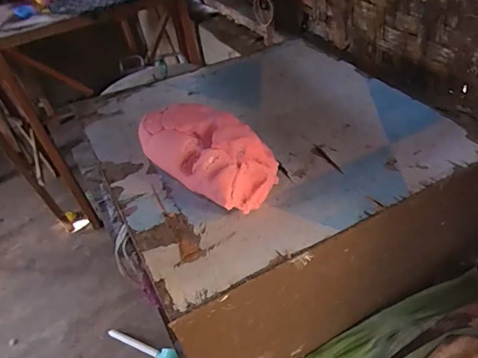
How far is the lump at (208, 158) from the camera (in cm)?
57.3
